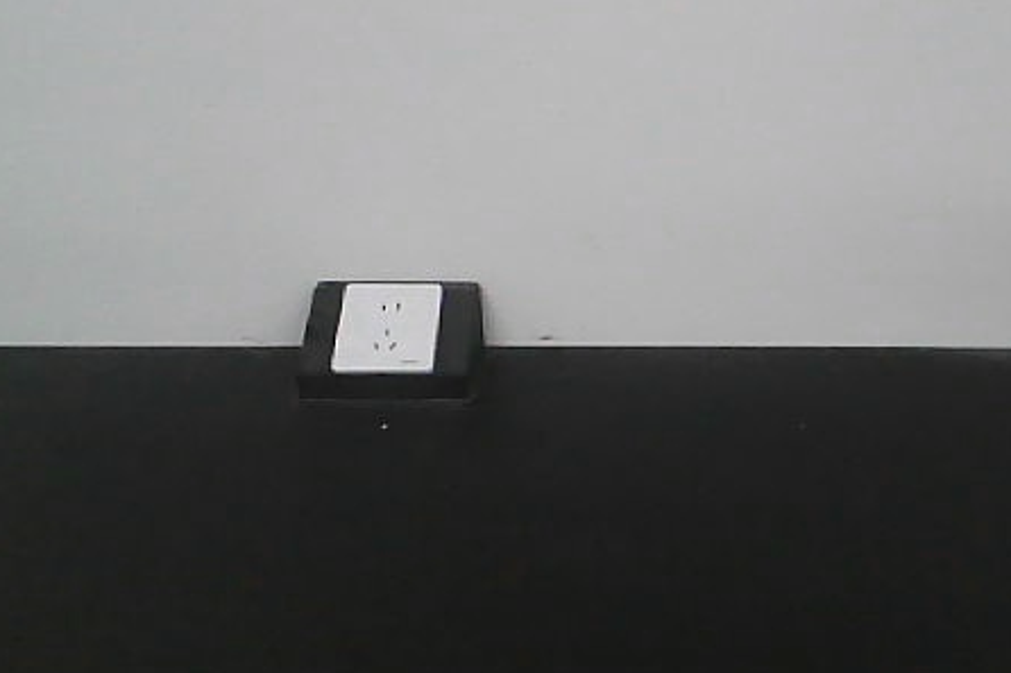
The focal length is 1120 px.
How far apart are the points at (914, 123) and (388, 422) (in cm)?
51.5
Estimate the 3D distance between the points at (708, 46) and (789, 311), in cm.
26.0
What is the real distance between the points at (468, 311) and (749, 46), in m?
0.34
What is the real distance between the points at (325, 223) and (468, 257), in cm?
12.9
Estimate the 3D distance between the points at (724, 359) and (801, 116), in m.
0.24
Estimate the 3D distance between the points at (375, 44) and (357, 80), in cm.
3.5
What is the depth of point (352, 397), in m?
0.96
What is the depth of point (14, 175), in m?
0.97
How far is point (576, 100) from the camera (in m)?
0.95
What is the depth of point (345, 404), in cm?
96.0
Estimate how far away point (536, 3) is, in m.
0.91
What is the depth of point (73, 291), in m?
1.02
